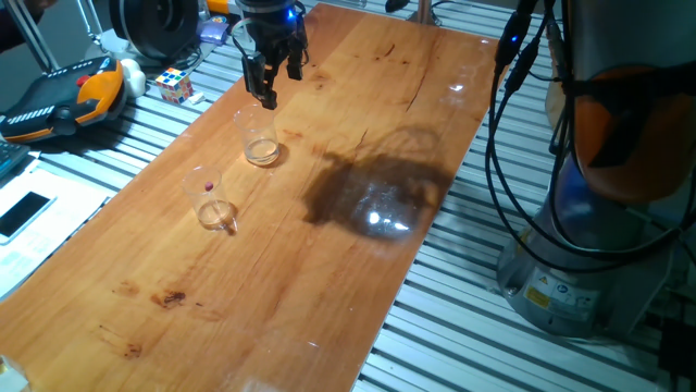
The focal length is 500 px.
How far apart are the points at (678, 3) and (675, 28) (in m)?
0.021
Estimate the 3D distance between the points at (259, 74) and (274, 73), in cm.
3.5
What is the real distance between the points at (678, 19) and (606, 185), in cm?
16.3
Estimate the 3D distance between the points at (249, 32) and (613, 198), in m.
0.531
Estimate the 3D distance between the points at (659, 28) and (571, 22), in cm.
7.8
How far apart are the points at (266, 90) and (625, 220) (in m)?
0.520
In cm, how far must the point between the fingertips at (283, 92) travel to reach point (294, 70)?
4.5
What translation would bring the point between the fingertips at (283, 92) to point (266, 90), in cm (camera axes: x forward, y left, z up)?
-6.8, 1.6, -1.2
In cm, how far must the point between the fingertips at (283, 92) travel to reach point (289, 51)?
7.2
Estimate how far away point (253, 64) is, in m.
0.726
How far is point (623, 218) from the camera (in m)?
0.525
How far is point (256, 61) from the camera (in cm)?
72.3
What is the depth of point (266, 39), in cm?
72.5
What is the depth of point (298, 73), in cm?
85.5
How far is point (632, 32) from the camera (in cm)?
44.7
